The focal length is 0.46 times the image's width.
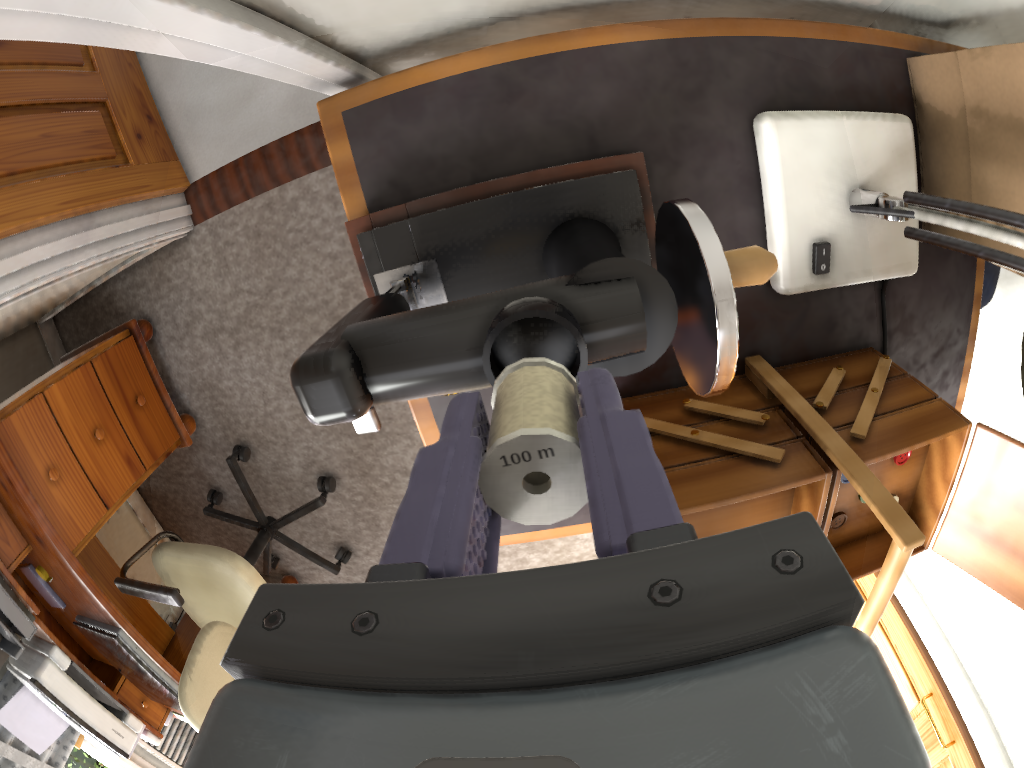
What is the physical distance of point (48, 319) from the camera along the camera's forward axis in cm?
112.5

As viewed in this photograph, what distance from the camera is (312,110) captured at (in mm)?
898

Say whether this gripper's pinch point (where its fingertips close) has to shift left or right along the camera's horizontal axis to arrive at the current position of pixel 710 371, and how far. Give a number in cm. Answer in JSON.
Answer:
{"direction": "right", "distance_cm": 8.1}

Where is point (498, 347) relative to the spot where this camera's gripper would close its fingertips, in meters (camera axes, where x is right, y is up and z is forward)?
(-0.014, 0.027, 0.051)

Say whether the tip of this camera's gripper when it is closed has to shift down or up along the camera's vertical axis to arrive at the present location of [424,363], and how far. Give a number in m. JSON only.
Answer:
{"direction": "up", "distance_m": 0.021}

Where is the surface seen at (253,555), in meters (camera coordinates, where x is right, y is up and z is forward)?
(-0.793, -0.526, 1.216)

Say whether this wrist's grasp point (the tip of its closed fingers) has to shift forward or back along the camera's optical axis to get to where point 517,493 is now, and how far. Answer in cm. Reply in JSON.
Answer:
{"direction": "back", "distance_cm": 3.1}

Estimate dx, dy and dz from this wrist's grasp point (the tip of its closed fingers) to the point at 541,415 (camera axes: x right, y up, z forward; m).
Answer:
(0.000, 0.003, -0.029)

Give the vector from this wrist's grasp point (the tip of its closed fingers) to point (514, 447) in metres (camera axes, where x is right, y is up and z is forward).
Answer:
(-0.007, -0.005, -0.037)

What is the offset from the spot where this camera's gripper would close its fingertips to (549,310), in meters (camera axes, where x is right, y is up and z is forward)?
(0.007, 0.041, 0.032)

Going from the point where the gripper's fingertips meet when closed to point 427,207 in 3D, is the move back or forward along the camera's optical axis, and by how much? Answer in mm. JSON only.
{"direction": "forward", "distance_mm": 199}

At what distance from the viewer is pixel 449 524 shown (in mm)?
94

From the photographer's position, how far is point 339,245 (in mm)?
1046

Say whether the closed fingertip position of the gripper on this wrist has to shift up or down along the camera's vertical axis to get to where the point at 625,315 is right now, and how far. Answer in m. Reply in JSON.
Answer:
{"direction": "up", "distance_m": 0.042}

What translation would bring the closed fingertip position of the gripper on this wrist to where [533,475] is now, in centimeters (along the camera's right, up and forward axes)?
(-0.2, -1.3, -2.9)

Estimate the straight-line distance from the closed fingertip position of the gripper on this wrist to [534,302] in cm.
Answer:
6.1

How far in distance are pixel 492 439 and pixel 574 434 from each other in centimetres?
2.2

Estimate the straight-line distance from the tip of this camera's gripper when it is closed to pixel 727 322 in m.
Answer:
0.089

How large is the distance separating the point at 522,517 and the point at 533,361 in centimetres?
5.3

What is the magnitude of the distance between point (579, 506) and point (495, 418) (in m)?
0.035
